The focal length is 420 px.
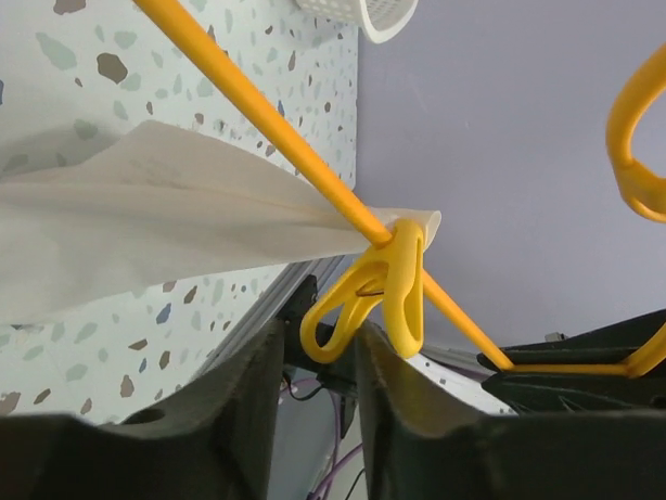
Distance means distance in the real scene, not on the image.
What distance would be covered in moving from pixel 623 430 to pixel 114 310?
0.317 metres

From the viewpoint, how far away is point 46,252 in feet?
0.753

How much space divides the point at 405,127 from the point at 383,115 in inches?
1.52

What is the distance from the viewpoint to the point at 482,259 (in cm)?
72.0

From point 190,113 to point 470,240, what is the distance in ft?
1.714

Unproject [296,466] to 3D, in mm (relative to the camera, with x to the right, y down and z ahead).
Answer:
(-62, 370, 717)

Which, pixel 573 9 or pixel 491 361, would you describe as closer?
pixel 491 361

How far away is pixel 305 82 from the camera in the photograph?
0.484m

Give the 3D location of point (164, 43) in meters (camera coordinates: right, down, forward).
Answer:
(-0.114, -0.139, 0.286)

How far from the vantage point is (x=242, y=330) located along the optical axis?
1.544 feet

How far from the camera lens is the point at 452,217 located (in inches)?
27.58

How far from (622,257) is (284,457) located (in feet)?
1.963

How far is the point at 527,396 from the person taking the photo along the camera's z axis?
0.212 meters

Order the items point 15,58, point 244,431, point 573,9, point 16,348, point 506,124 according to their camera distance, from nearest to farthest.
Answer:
point 244,431
point 15,58
point 16,348
point 573,9
point 506,124

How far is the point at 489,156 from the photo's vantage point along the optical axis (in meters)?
0.625

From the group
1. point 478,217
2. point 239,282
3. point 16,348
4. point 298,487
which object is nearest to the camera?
point 16,348

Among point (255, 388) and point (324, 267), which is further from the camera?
point (324, 267)

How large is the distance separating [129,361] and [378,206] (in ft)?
1.672

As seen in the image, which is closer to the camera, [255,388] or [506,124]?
[255,388]

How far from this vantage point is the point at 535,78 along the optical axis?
548 millimetres

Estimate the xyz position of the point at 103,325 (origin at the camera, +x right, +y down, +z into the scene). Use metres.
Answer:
(-0.156, 0.052, 0.289)

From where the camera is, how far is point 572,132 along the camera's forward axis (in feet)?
1.849

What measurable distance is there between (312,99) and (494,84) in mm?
256
